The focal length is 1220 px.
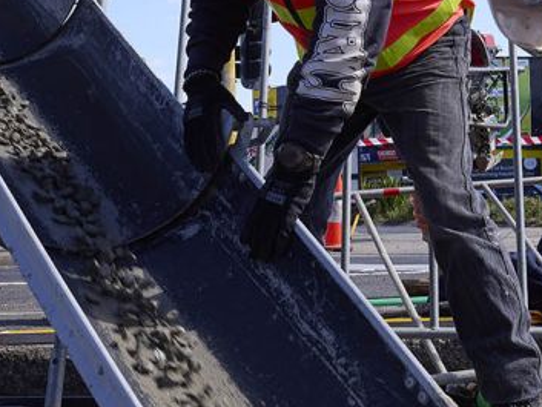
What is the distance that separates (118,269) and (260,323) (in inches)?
19.6

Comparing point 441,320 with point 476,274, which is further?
point 441,320

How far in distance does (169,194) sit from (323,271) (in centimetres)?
77

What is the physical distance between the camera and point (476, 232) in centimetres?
350

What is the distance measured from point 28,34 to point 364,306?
6.77 ft

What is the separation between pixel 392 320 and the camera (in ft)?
17.8

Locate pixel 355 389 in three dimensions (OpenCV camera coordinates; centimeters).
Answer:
(23, 51, 337)

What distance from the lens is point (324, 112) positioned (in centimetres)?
342

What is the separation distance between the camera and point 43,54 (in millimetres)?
4704

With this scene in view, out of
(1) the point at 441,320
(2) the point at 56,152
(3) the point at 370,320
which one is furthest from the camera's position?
(1) the point at 441,320

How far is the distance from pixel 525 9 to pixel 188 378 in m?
1.76

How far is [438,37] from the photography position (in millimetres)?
3718

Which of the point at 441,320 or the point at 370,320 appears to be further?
the point at 441,320

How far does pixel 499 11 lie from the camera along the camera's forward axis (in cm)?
199

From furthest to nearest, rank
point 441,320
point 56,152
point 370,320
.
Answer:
point 441,320 > point 56,152 > point 370,320

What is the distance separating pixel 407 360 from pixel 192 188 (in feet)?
3.71

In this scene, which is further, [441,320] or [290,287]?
[441,320]

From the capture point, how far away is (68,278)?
3.67m

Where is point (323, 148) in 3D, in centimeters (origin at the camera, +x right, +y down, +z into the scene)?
(15, -16, 345)

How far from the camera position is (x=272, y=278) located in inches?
145

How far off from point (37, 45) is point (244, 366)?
181 centimetres

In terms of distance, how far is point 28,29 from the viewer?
15.8 feet

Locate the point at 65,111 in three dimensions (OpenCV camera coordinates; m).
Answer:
(-0.73, -0.33, 4.48)
